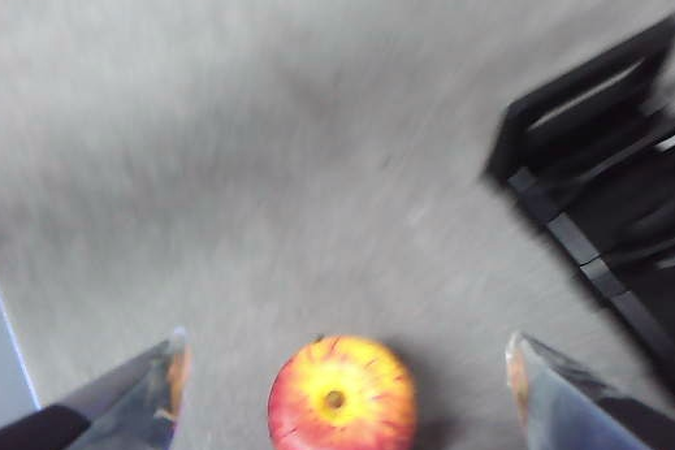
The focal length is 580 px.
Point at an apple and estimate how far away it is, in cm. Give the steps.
Location: (341, 411)
Endpoints: (268, 413), (416, 413)
Apparent size = 416 - 268 = 148 px
Real size ≈ 6.6 cm
Distance = focal length * real size / apparent size = 580 * 6.6 / 148 = 25.9 cm
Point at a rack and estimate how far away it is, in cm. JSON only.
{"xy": [627, 228], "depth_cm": 32.9}
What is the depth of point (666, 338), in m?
0.30
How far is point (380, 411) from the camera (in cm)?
25.4
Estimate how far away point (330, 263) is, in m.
0.35
